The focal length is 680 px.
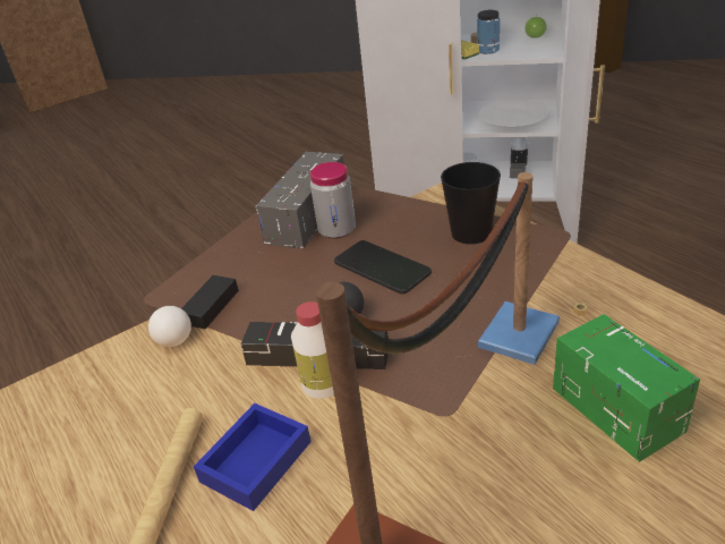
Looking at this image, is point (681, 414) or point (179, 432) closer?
point (681, 414)

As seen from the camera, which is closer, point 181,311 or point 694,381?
point 694,381

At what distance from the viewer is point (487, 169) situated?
1.068 metres

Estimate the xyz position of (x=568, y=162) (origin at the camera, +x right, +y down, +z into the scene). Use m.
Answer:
(0.635, -0.338, 2.104)

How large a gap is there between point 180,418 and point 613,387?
0.489 m

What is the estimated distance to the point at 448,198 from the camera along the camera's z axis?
1045mm

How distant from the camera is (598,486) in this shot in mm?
698

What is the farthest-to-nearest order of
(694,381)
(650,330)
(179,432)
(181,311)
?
(181,311) → (650,330) → (179,432) → (694,381)

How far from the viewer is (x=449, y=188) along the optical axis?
102.6 cm

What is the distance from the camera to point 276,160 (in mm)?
2859

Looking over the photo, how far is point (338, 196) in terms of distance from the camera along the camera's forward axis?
108.4cm

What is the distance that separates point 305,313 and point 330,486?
19.4cm

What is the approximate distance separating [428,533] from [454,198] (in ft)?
1.698

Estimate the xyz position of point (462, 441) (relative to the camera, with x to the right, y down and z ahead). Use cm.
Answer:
(11.2, 19.0, 76.3)

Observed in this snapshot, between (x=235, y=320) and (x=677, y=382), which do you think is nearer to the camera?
(x=677, y=382)

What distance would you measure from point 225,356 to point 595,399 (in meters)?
0.475

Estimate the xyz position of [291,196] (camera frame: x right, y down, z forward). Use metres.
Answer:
(-0.115, -0.123, 1.110)

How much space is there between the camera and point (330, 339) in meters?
0.471

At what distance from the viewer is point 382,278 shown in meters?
1.016

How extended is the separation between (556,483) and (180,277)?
658 millimetres

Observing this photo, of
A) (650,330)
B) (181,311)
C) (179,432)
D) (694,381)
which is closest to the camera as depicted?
(694,381)

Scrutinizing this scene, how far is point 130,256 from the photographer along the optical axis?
2356 mm

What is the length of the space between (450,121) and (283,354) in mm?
1548
